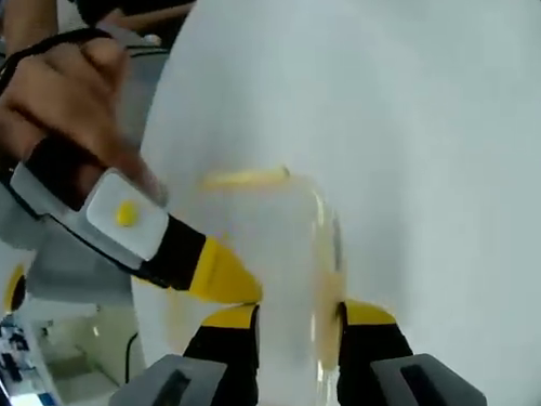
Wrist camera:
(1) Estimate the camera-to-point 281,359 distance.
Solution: 0.186 m
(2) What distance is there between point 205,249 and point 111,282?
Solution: 0.265 m
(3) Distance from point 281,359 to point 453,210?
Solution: 0.214 m
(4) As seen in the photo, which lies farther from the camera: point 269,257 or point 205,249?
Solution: Point 269,257
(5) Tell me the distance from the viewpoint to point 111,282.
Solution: 0.249 m
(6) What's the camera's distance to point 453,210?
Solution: 0.155 m
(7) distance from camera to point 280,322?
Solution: 0.193 m
